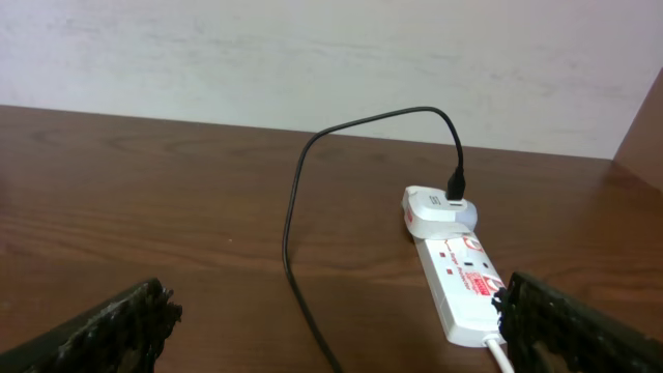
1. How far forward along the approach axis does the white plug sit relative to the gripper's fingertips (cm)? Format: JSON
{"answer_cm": 16.9}
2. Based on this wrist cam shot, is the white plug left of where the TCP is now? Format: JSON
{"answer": false}
